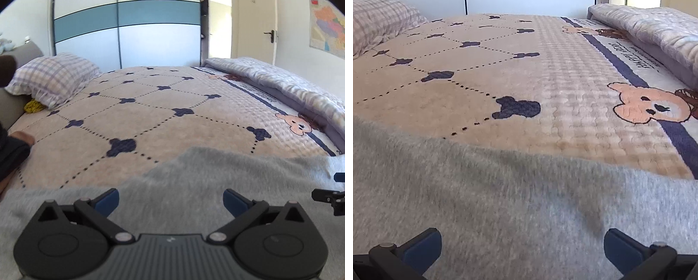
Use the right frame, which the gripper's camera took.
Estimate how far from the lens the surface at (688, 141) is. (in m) I'd estimate 0.251 metres.
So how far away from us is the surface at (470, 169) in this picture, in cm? I'd say 19.4 centimetres.
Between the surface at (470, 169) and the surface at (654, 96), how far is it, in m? I get 0.294 metres.
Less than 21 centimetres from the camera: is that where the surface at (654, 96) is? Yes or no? No
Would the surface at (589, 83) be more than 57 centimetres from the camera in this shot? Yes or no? No
